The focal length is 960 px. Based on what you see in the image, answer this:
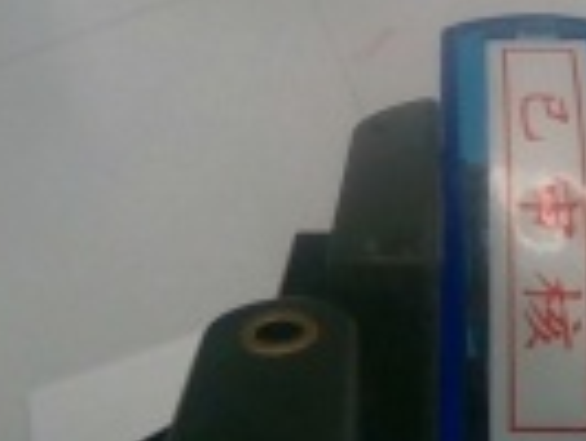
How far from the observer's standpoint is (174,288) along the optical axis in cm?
22.5

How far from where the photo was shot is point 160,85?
254mm

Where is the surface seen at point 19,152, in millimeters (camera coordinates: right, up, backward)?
(-68, 18, -256)

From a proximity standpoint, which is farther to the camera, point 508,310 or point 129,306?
point 129,306

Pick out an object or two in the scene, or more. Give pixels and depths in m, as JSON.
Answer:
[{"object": "blue stamp", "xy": [552, 262], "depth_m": 0.085}]

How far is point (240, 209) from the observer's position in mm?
230

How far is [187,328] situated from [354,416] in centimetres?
15.7

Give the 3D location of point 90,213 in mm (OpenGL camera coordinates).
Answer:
(-47, 2, -240)

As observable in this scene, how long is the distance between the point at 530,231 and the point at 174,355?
14.1 centimetres

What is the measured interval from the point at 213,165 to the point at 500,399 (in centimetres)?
16.1

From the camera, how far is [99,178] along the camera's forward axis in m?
0.24

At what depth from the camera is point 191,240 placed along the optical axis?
22.9 centimetres

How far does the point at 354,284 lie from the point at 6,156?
195 millimetres

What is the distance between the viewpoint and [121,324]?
224mm

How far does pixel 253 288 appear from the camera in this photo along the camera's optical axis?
0.22 metres

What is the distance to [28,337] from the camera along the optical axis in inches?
8.98
